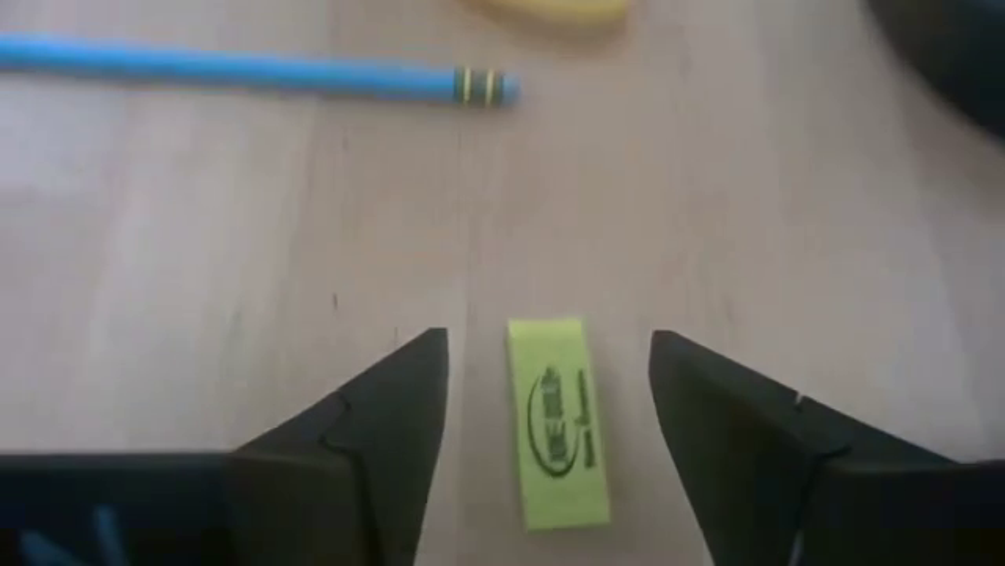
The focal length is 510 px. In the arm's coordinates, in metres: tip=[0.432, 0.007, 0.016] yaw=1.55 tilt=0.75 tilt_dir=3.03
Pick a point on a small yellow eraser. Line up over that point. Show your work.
Small yellow eraser: pixel (558, 420)
Spot straight below the gripper: (536, 384)
Gap right in the image ≈ 0.005 m
Gap up in the image ≈ -0.008 m
Image right, in the arm's axes = (cos(yaw), sin(yaw)) = (cos(1.55), sin(1.55)) = (0.021, 1.000)
Image up, in the arm's axes = (-sin(yaw), cos(yaw)) = (-1.000, 0.021)
Move = gap right * image right + gap up * image up = 0.005 * (0.021, 1.000) + (-0.008) * (-1.000, 0.021) = (0.008, 0.005) m
Goal = tip + move = (0.432, 0.007) + (0.008, 0.005) = (0.440, 0.012) m
Length of the move = sqrt(0.008^2 + 0.005^2) = 0.009 m
Lined up before the move (within 0.02 m)? 0.009 < 0.02, so yes
